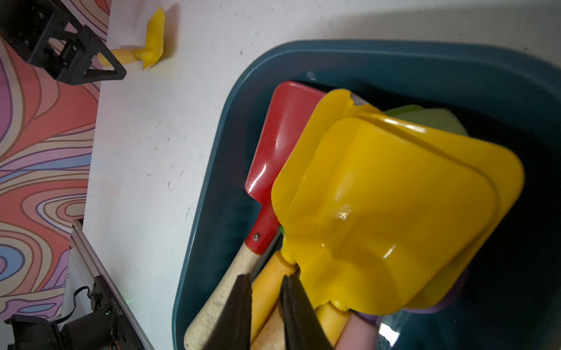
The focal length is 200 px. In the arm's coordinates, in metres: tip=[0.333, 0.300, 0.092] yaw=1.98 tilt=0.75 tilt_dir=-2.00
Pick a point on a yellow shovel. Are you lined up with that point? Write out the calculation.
Yellow shovel: at (379, 211)
Going straight down, the gripper lands at: (300, 264)
Offset right in the picture ≈ 0.045 m
Offset up in the picture ≈ 0.034 m
Picture right, in the arm's axes = (cos(yaw), sin(yaw)) = (cos(1.98), sin(1.98)) = (-0.398, 0.917)
Picture up, in the arm's axes = (-sin(yaw), cos(yaw)) = (-0.917, -0.398)
Move = offset right × picture right + offset up × picture up = 0.045 × (-0.398, 0.917) + 0.034 × (-0.917, -0.398) = (-0.049, 0.028) m
New position = tip + move = (0.333, 0.300) + (-0.049, 0.028) = (0.284, 0.328) m
Distance to move = √((-0.049)² + 0.028²) = 0.056 m
Lined up (within 0.02 m)? 0.056 ≥ 0.02, so no
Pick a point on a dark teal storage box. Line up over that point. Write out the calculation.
Dark teal storage box: at (394, 60)
Going straight down, the gripper lands at: (300, 264)
Offset right in the picture ≈ 0.053 m
Offset up in the picture ≈ 0.097 m
Picture right, in the arm's axes = (cos(yaw), sin(yaw)) = (cos(1.98), sin(1.98)) = (-0.398, 0.917)
Picture up, in the arm's axes = (-sin(yaw), cos(yaw)) = (-0.917, -0.398)
Move = offset right × picture right + offset up × picture up = 0.053 × (-0.398, 0.917) + 0.097 × (-0.917, -0.398) = (-0.110, 0.010) m
New position = tip + move = (0.333, 0.300) + (-0.110, 0.010) = (0.223, 0.310) m
Distance to move = √((-0.110)² + 0.010²) = 0.110 m
Lined up before moving (within 0.02 m)? 0.110 ≥ 0.02, so no
